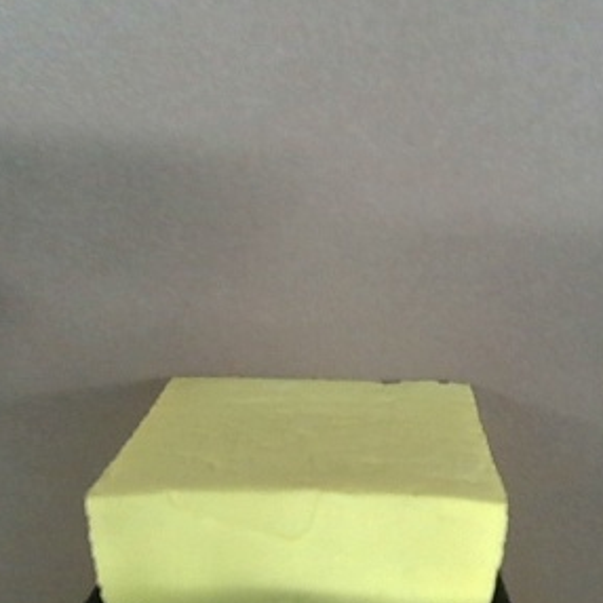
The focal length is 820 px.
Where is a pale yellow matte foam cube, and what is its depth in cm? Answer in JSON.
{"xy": [298, 536], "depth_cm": 12.3}
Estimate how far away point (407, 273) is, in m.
0.17
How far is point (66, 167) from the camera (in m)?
0.17
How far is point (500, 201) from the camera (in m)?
0.17
